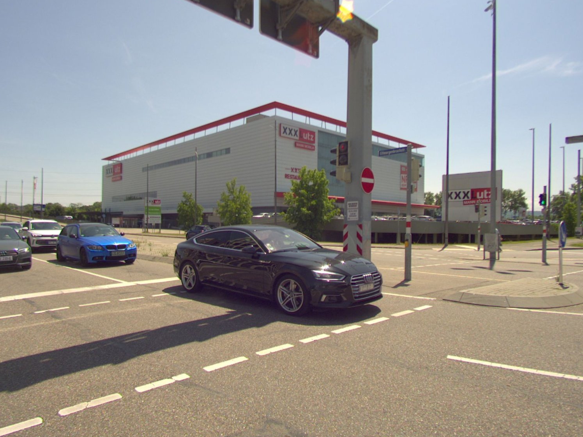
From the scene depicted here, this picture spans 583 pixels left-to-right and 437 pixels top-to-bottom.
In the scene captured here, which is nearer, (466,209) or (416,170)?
(416,170)

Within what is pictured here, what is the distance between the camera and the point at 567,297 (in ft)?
24.7

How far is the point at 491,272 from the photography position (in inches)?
533

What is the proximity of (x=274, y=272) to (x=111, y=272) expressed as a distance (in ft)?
22.6

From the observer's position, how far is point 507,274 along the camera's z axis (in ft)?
43.1

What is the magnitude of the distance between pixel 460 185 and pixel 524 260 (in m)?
17.5

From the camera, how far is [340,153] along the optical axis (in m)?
9.00

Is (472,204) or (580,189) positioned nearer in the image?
(472,204)

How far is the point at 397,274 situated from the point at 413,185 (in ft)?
9.36

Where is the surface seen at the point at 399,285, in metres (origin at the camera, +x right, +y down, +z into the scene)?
(2.51, 1.53, 9.42)

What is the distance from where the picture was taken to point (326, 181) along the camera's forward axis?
40.4m

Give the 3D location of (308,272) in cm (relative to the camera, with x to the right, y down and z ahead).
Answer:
(24, 80, 598)

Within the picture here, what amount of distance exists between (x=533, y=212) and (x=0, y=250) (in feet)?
201

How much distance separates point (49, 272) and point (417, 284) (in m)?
10.4

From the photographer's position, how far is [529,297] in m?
7.18

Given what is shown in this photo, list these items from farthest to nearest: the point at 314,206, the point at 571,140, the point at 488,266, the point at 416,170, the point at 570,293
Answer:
1. the point at 314,206
2. the point at 571,140
3. the point at 488,266
4. the point at 416,170
5. the point at 570,293

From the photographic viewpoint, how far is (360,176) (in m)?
8.60

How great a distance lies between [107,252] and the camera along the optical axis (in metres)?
12.7

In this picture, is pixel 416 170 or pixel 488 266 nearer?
pixel 416 170

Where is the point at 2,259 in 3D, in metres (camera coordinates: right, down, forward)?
(-8.80, 1.22, 11.09)

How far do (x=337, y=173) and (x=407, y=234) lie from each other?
260 centimetres

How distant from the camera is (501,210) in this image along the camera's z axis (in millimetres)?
34149

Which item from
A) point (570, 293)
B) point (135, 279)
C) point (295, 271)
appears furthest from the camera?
point (135, 279)
